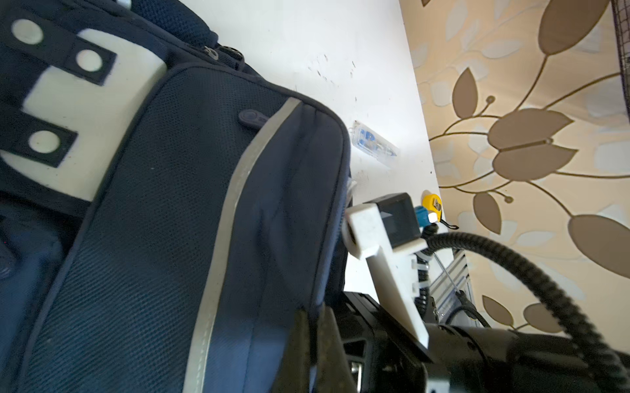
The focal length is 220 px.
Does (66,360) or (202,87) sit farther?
(202,87)

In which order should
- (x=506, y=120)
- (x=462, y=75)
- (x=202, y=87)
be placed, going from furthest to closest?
(x=462, y=75) → (x=506, y=120) → (x=202, y=87)

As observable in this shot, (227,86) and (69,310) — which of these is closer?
(69,310)

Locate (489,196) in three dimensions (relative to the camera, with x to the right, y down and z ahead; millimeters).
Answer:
(453, 0, 568)

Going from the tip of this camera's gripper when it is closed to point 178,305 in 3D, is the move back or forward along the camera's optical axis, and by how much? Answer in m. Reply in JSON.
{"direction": "forward", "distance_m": 0.027}

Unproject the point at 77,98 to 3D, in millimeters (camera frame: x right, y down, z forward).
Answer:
(-168, -65, 155)

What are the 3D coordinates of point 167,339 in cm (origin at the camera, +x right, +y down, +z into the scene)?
(-7.9, 7.2, 11.7)

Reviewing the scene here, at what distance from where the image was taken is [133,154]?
137mm

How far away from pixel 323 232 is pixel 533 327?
78.8 centimetres

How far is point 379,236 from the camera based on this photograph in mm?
131

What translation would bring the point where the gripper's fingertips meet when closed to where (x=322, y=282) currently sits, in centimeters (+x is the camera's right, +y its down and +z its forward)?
(0.4, -1.6, 0.3)

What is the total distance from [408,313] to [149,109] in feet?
0.657

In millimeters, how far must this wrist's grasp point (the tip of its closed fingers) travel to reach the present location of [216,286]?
62

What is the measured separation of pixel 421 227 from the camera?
0.498 feet

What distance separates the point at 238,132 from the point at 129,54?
10.8 centimetres

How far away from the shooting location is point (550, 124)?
452 mm

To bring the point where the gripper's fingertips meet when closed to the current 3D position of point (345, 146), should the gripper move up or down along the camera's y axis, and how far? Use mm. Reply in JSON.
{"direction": "up", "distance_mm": 77}

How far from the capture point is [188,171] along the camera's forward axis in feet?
0.465

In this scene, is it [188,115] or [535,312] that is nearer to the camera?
[188,115]

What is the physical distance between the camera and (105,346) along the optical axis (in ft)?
0.379

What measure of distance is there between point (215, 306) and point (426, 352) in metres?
0.120

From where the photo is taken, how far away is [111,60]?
0.160 metres

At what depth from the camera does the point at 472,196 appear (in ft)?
1.964

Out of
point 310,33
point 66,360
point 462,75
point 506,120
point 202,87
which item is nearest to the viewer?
point 66,360

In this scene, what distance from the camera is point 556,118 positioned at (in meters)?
0.443

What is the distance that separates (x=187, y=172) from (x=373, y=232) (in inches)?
4.80

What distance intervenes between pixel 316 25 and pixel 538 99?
18.78 inches
